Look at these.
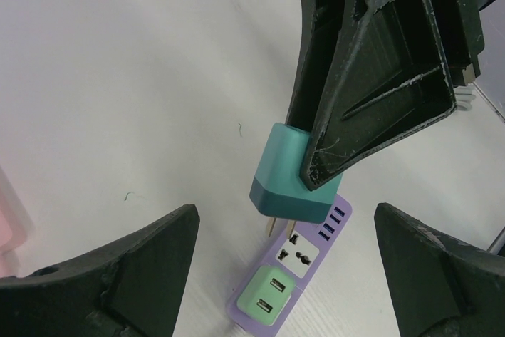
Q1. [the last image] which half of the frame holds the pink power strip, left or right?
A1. left

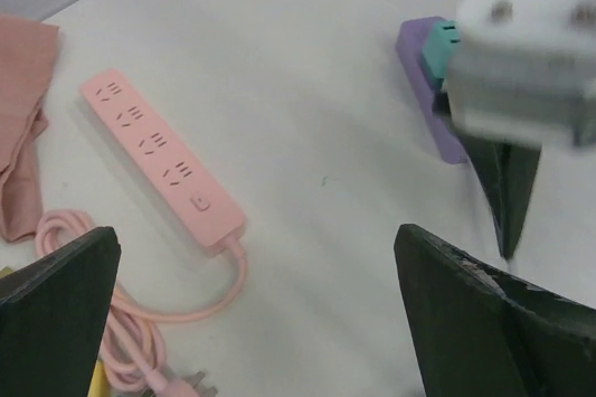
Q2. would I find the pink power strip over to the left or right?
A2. left

